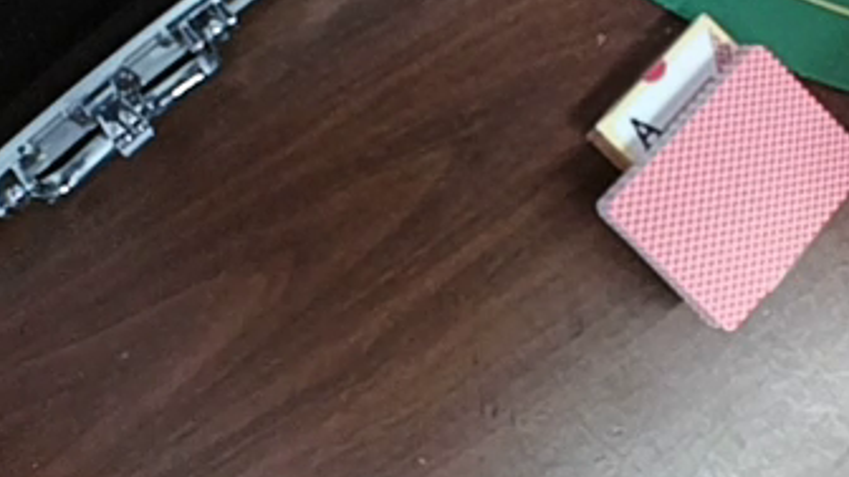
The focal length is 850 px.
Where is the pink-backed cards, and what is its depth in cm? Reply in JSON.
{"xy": [739, 185], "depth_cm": 29.9}
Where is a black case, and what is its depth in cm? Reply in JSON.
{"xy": [87, 124], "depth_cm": 28.9}
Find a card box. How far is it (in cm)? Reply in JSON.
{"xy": [655, 99], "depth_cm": 31.6}
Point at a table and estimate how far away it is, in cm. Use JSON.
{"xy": [339, 417], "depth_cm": 30.9}
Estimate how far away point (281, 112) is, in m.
0.32
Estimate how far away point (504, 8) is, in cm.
33.3
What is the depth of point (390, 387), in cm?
31.2
